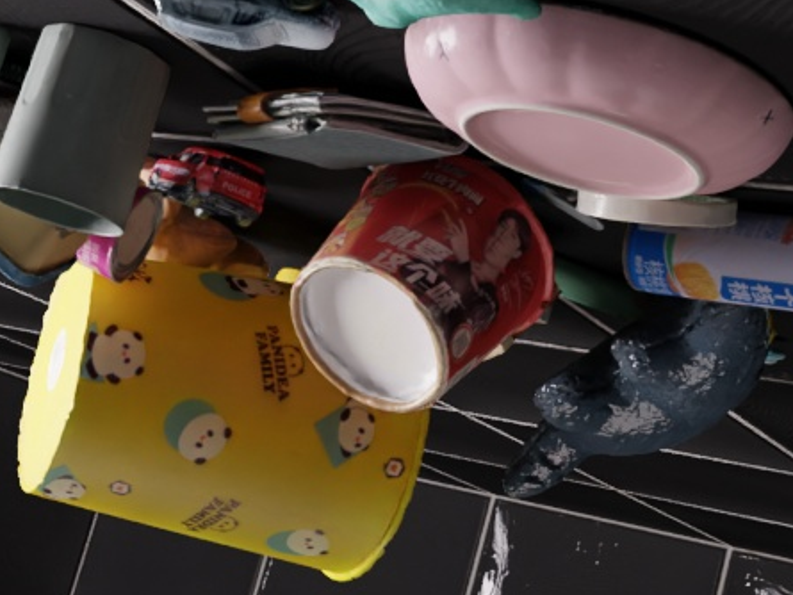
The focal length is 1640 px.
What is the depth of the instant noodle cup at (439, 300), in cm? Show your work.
Endpoints: (311, 363), (524, 195)
Actual size: about 16.1 cm
Size in pixels = sqrt((524 - 311)^2 + (363 - 195)^2) = 271 px
Distance = focal length * actual size / size in pixels = 1640 * 16.1 / 271 = 97.4 cm
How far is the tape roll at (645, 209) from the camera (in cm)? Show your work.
Endpoints: (575, 207), (737, 213)
Actual size: about 8.9 cm
Size in pixels = sqrt((737 - 575)^2 + (213 - 207)^2) = 162 px
Distance = focal length * actual size / size in pixels = 1640 * 8.9 / 162 = 90.1 cm
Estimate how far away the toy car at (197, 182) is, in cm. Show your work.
Endpoints: (145, 168), (263, 209)
Actual size: about 8.7 cm
Size in pixels = sqrt((263 - 145)^2 + (209 - 168)^2) = 125 px
Distance = focal length * actual size / size in pixels = 1640 * 8.7 / 125 = 114.1 cm
